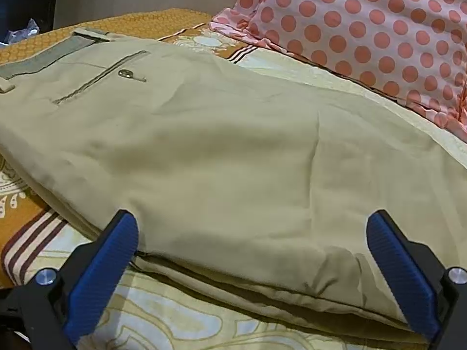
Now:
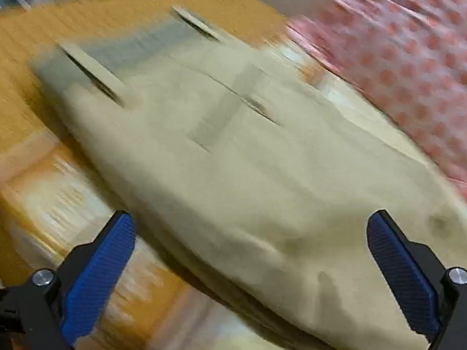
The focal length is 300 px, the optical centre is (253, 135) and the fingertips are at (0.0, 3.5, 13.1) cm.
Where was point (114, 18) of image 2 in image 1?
[24, 51]
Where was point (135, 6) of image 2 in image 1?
[44, 40]
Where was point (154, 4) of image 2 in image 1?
[61, 33]
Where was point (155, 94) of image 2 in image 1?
[33, 82]
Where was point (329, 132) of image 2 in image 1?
[209, 80]
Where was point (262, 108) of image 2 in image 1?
[130, 73]
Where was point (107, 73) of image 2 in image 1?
out of view
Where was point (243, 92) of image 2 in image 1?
[114, 66]
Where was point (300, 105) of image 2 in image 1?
[176, 65]
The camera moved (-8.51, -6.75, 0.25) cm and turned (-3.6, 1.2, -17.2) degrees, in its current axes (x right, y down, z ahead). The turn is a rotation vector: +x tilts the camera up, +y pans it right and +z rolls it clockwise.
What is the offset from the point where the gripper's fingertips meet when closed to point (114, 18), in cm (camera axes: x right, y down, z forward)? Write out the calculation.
Same point in image 1: (24, 51)
Lens distortion: too large to triangulate
Estimated depth ~ 21.9 cm
Right of the camera ~ -11.7 cm
Down from the camera ~ -9.8 cm
Offset = (right, down, depth) - fingertips = (-11.7, -9.8, 21.9) - (0.0, 3.5, 13.1) = (-11.7, -13.3, 8.8) cm
Between the fingers? no
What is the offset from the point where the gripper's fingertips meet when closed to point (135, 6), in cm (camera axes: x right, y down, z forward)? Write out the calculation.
Same point in image 1: (44, 40)
Lens distortion: too large to triangulate
Estimated depth ~ 25.3 cm
Right of the camera ~ -11.3 cm
Down from the camera ~ -12.3 cm
Offset = (right, down, depth) - fingertips = (-11.3, -12.3, 25.3) - (0.0, 3.5, 13.1) = (-11.3, -15.8, 12.2) cm
Between the fingers? no
